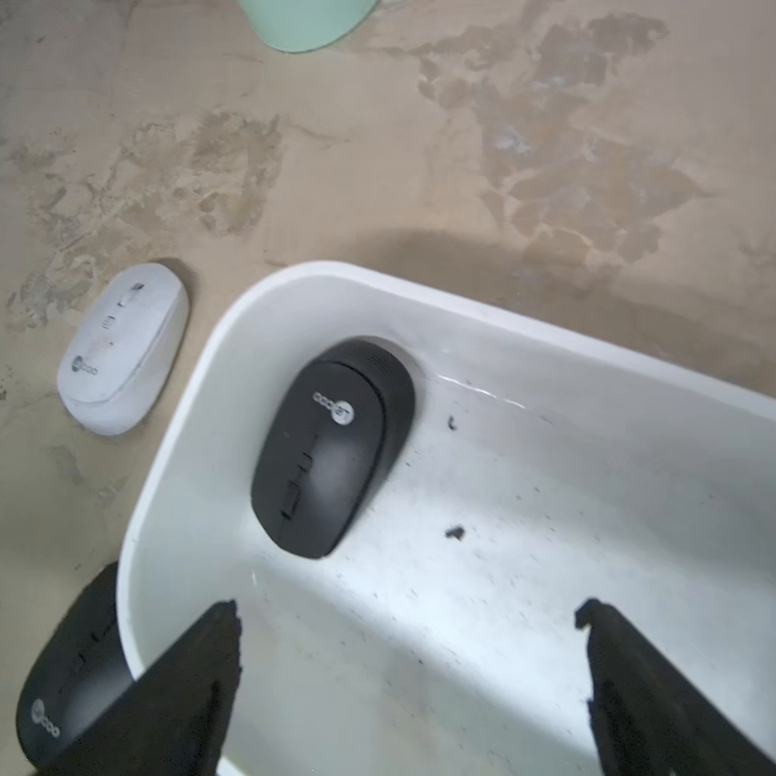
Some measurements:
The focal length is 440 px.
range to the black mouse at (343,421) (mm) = 194
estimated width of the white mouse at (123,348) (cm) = 6
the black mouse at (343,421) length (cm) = 10
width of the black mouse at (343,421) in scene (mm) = 58
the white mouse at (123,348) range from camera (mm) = 245
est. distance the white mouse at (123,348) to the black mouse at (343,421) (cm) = 15
